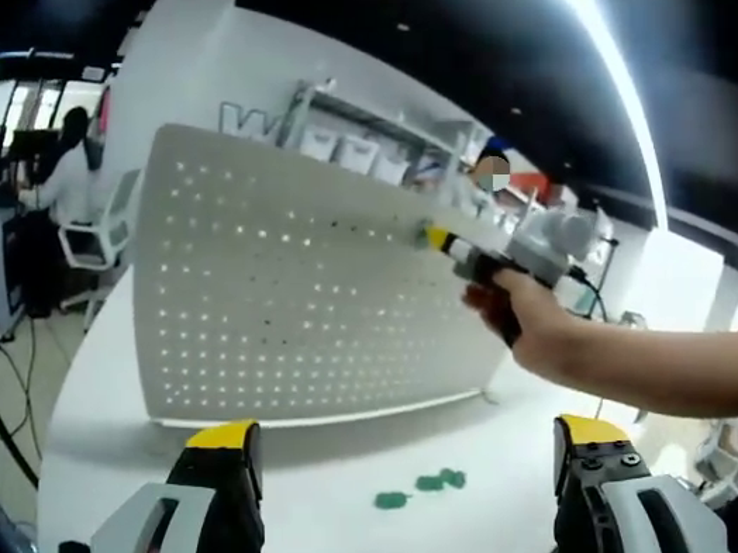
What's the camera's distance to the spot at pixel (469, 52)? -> 207.3 centimeters
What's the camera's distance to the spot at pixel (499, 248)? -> 49.3 centimeters
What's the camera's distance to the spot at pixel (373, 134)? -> 275.7 centimeters
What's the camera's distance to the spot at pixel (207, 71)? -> 185.6 centimeters
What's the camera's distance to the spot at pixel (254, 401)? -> 37.0 centimeters
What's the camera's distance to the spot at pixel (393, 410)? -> 51.5 centimeters
